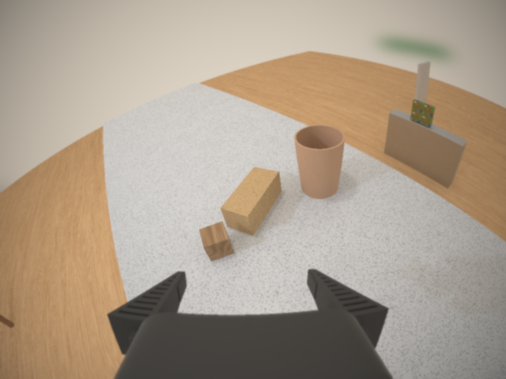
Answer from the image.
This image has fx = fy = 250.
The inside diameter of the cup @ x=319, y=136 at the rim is 76 millimeters.
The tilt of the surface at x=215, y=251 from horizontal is 90°.
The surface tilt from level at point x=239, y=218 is 89°.
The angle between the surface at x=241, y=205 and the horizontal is 0°.
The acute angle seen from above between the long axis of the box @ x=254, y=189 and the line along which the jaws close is 59°.
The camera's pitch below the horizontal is 40°.
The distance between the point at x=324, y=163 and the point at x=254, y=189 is 117 millimeters.
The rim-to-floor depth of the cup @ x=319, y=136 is 101 millimeters.
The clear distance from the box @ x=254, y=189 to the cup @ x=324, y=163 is 33 millimeters.
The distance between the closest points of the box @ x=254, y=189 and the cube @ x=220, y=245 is 15 millimeters.
